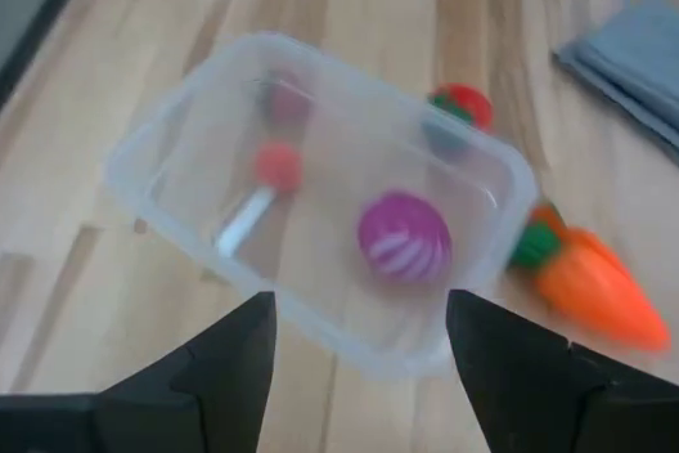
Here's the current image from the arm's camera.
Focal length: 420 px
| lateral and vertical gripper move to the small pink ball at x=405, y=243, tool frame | right 3.1cm and down 2.3cm |
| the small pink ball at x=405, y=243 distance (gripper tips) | 10.9cm |
